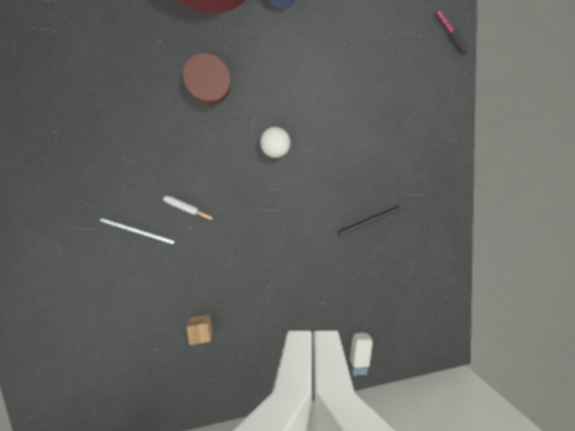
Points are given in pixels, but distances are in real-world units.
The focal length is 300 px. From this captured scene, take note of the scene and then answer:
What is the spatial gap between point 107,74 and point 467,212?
1.456 ft

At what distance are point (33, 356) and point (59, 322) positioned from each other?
4.5cm

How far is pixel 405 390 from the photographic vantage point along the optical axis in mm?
411

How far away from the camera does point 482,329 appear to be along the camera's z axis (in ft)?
4.804

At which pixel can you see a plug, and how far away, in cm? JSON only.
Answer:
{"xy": [185, 207], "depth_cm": 32.6}

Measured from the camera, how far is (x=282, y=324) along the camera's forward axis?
367 mm

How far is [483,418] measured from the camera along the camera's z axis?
0.350 m

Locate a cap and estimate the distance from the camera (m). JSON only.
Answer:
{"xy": [207, 78], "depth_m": 0.301}

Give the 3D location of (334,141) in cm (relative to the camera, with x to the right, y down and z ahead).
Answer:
(5.6, -8.6, 34.6)

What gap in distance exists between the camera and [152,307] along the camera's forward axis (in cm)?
34.2

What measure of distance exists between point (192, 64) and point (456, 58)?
1.006 ft

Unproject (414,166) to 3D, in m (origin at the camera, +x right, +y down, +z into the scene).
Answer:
(0.160, -0.062, 0.364)

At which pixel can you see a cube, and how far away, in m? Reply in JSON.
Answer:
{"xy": [199, 330], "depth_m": 0.331}

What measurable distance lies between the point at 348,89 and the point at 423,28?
0.118 metres

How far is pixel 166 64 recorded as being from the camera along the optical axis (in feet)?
1.026

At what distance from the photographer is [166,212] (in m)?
0.331

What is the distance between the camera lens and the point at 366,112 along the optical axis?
34.7 cm

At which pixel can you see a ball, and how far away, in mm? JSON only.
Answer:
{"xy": [275, 141], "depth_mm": 307}
